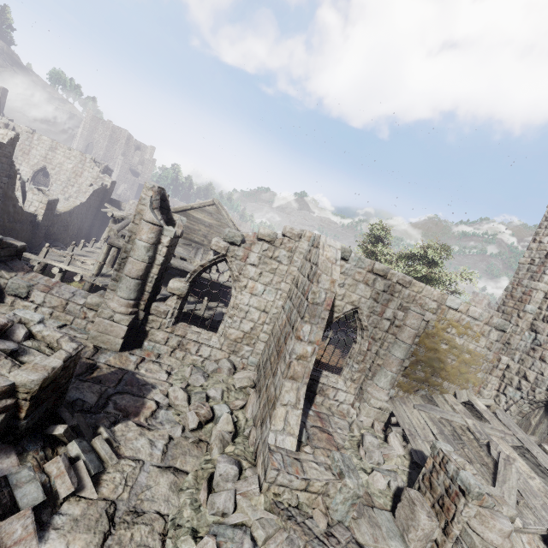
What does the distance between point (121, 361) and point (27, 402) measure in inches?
169

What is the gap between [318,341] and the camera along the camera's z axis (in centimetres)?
729

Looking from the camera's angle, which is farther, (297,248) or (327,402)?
(327,402)

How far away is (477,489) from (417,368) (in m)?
5.66

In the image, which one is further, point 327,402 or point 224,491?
point 327,402

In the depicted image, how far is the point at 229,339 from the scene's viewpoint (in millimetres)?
10047

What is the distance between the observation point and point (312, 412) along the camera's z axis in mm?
10125

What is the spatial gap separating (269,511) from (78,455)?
3713 mm

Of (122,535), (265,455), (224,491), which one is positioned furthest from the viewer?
(265,455)

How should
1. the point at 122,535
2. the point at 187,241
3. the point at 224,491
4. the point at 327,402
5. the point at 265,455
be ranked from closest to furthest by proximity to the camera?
1. the point at 122,535
2. the point at 224,491
3. the point at 265,455
4. the point at 327,402
5. the point at 187,241

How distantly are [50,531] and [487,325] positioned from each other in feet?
47.0

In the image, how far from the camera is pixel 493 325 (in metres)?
11.4

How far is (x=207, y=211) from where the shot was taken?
56.9ft

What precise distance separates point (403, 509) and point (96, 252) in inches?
806

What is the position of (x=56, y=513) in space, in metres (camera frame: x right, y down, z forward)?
(-3.41, 3.76, 4.30)

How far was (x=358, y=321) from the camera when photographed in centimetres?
1085

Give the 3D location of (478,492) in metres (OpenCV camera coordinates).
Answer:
(4.36, 4.68, 5.86)

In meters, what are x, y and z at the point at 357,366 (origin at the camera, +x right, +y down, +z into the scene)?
(3.32, 3.70, 10.91)

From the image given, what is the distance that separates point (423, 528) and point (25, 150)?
40382 millimetres

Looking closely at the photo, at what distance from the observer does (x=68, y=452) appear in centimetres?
500

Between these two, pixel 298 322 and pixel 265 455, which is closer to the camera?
pixel 265 455

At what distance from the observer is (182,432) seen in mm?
6840

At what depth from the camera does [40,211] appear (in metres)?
20.5
